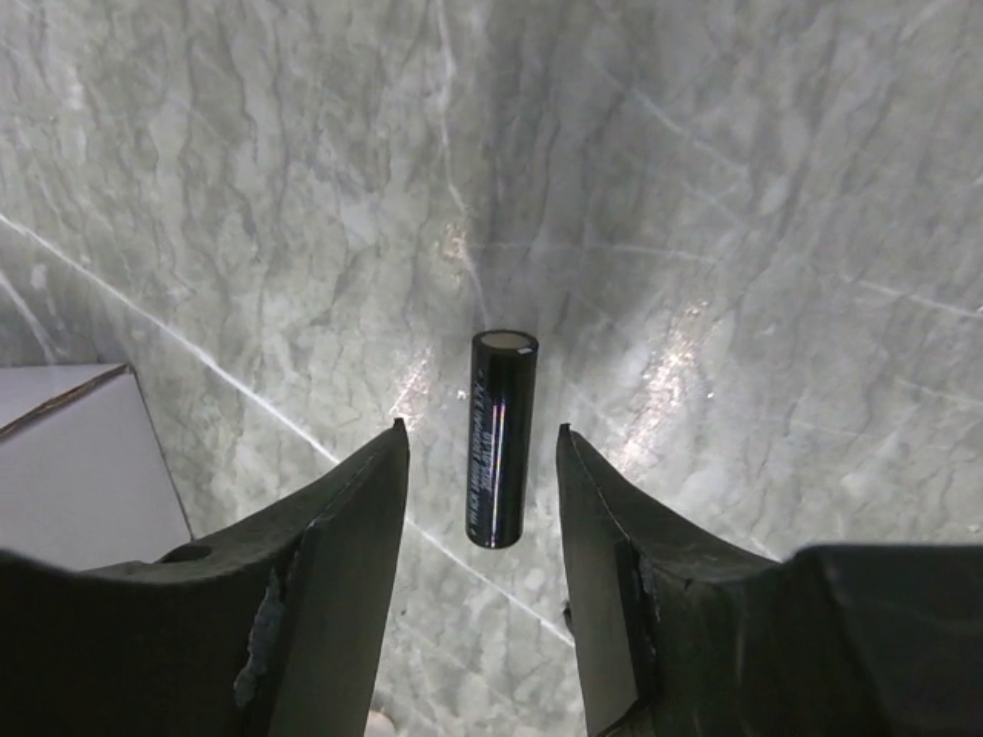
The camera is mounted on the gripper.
Looking at the picture, is the box at (x=89, y=499) to the right or to the left of the fingertips?
Answer:
left
Would a person carrying the box at (x=89, y=499) over to the battery have to move it toward the right or the left side of the photo?
Answer:
right
Ignoring left and right, is the box at (x=89, y=499) up or down from the battery in the picture?
Answer:
down
Does moving the gripper forward 2in result in the fingertips stopping short of the battery? (Y/N)
Answer:
N
